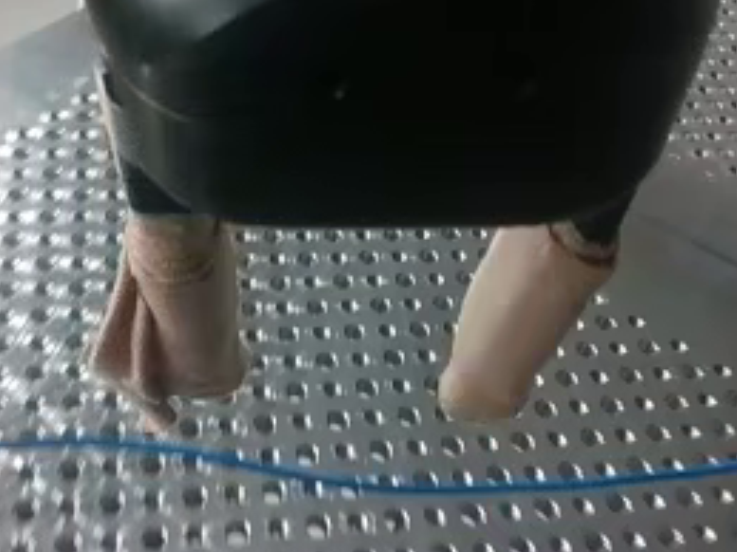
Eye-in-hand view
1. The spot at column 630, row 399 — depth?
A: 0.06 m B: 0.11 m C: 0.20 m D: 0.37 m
D: 0.37 m
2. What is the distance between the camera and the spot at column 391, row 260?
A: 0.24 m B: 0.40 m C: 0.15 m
B: 0.40 m
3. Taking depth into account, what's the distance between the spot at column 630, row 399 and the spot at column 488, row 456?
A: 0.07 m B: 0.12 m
A: 0.07 m
